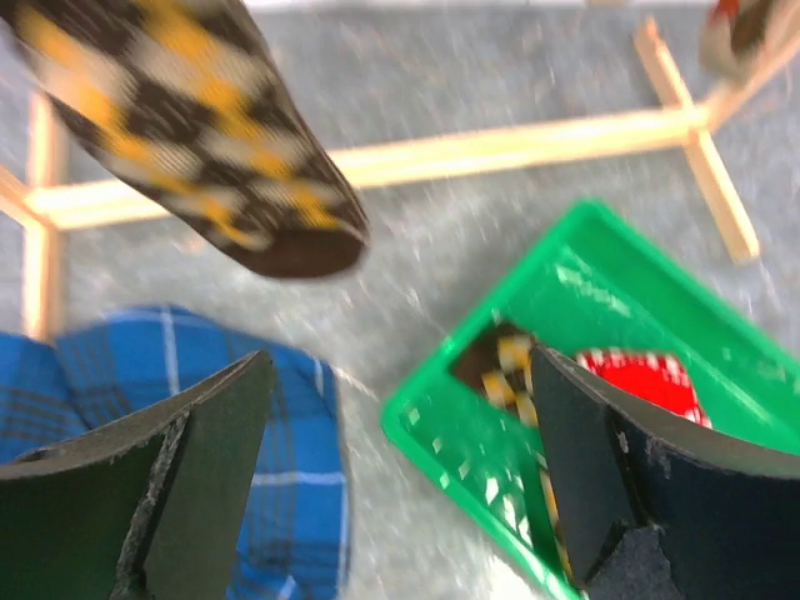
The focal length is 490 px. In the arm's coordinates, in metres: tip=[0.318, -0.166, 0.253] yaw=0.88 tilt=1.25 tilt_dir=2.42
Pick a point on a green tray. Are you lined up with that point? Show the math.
Green tray: at (593, 286)
Going straight down, the gripper lands at: (380, 432)
Gap right in the image ≈ 0.185 m
Gap up in the image ≈ 0.131 m
Image right, in the arm's axes = (cos(yaw), sin(yaw)) = (cos(0.88), sin(0.88)) = (0.637, 0.771)
Image up, in the arm's axes = (-sin(yaw), cos(yaw)) = (-0.771, 0.637)
Move = gap right * image right + gap up * image up = 0.185 * (0.637, 0.771) + 0.131 * (-0.771, 0.637) = (0.017, 0.226) m
Target = tip + move = (0.318, -0.166) + (0.017, 0.226) = (0.335, 0.060) m
Length of the move = sqrt(0.017^2 + 0.226^2) = 0.227 m
Lined up (within 0.02 m)? 0.227 >= 0.02, so no
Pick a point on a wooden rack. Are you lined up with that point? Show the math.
Wooden rack: at (51, 206)
Going straight down, the gripper lands at: (380, 432)
Gap right in the image ≈ -0.255 m
Gap up in the image ≈ 0.167 m
Image right, in the arm's axes = (cos(yaw), sin(yaw)) = (cos(0.88), sin(0.88)) = (0.637, 0.771)
Image up, in the arm's axes = (-sin(yaw), cos(yaw)) = (-0.771, 0.637)
Move = gap right * image right + gap up * image up = -0.255 * (0.637, 0.771) + 0.167 * (-0.771, 0.637) = (-0.291, -0.090) m
Target = tip + move = (0.318, -0.166) + (-0.291, -0.090) = (0.027, -0.256) m
Length of the move = sqrt((-0.291)^2 + (-0.090)^2) = 0.305 m
Lined up (within 0.02 m)? 0.305 >= 0.02, so no
